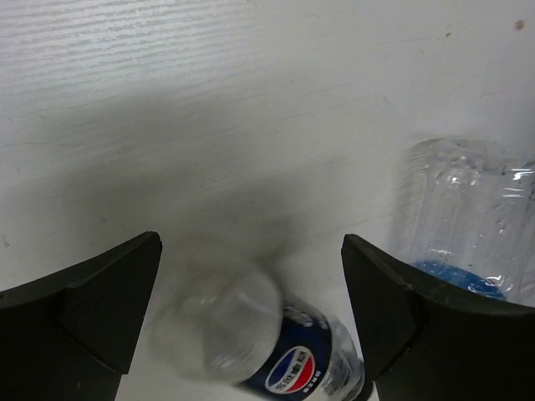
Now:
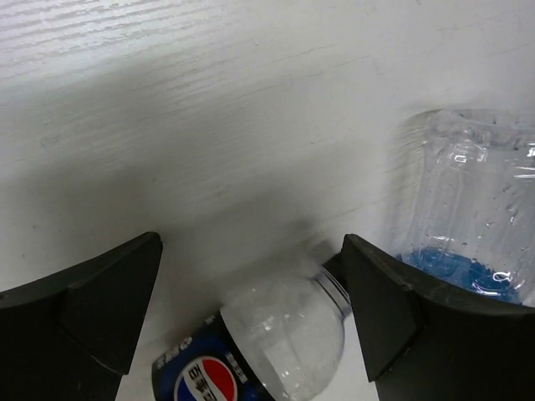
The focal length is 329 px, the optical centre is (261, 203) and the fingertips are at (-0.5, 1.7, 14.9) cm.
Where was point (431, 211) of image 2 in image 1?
[433, 225]
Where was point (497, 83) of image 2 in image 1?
[488, 118]
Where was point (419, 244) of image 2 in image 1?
[422, 253]
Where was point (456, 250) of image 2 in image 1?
[455, 257]
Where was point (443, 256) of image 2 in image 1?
[443, 263]
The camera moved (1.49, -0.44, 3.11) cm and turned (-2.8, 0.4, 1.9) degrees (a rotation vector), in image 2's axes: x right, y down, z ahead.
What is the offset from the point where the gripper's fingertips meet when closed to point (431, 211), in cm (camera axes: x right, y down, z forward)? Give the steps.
In image 1: (433, 225)
Lens distortion: small
Corrected for the turn = (433, 225) rotated by (2.8, -0.4, -1.9) degrees = (430, 203)
Shift in y = 203 − 211 = -8 px, too small to triangulate
Depth by eye ≈ 20.5 cm
Right of the camera = (x − centre x) × depth ÷ focal length = (431 − 261) × 20.5 ÷ 329 = 10.6 cm
Down from the camera = (y − centre y) × depth ÷ focal length = (211 − 203) × 20.5 ÷ 329 = 0.5 cm
From the fingertips = (right, down, depth) − fingertips = (10.6, 0.5, 20.5) − (-0.5, 1.7, 14.9) = (11.1, -1.2, 5.6) cm
Between the fingers? no
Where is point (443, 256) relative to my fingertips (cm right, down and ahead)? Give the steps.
In image 1: (443, 263)
Lens distortion: small, but the shift is too small to rely on once the turn is undone
Depth by eye ≈ 21.3 cm
Right of the camera = (x − centre x) × depth ÷ focal length = (443 − 261) × 21.3 ÷ 329 = 11.8 cm
Down from the camera = (y − centre y) × depth ÷ focal length = (256 − 203) × 21.3 ÷ 329 = 3.4 cm
From the fingertips = (right, down, depth) − fingertips = (11.8, 3.4, 21.3) − (-0.5, 1.7, 14.9) = (12.3, 1.7, 6.4) cm
Between the fingers? no
